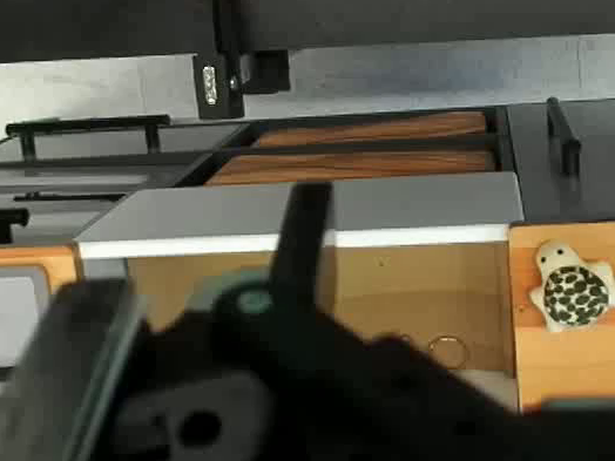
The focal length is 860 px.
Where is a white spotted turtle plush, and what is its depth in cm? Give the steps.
Pixel: (582, 293)
Edge pixels: (548, 242), (593, 322)
Size in pixels = sqrt((593 - 548)**2 + (322 - 242)**2) = 92 px
Actual size ~ 6.5 cm
Depth = focal length * actual size / size in pixels = 860 * 6.5 / 92 = 60.8 cm
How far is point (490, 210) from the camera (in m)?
0.704
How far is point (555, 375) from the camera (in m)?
0.636
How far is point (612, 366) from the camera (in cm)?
63.1
